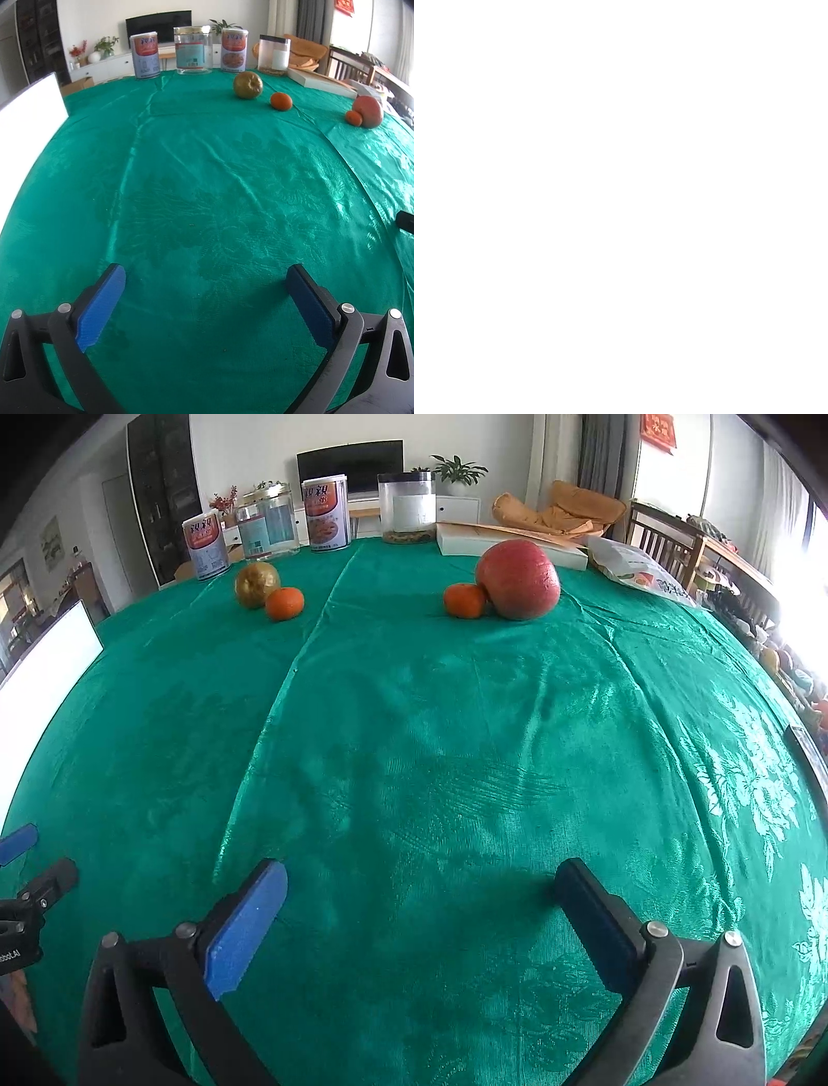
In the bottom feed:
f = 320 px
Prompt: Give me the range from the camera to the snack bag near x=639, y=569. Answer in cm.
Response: 28.2

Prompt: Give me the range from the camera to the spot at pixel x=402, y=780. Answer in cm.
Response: 13.6

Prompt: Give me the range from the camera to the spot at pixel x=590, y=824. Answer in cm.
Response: 12.2

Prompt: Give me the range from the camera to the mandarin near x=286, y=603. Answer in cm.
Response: 22.0

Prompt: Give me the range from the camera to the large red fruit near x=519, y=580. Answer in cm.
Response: 18.4

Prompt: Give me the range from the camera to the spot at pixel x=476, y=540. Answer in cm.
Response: 31.9

